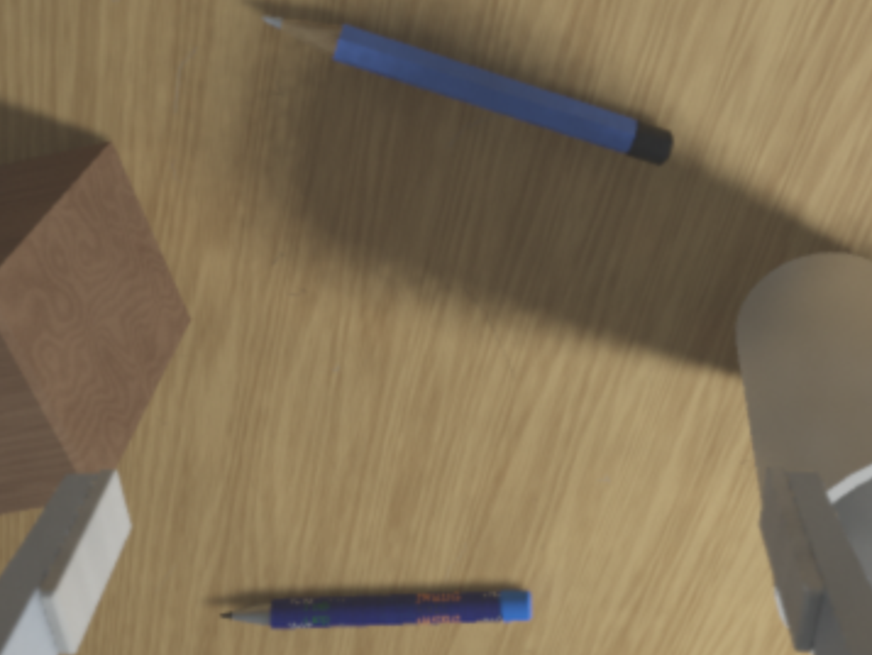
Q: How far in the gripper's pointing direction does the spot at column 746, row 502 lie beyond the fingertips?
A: About 14.4 cm.
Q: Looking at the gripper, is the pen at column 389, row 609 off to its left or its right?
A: Left, no doubt.
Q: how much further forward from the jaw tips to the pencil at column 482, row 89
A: Something like 13.8 cm.
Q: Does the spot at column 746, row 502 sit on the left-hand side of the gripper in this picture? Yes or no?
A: No.
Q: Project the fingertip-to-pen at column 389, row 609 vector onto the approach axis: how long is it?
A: 13.4 cm along the approach axis.
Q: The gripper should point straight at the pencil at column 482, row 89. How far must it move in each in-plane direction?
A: You'd go 0.2 cm right and 0.3 cm up.
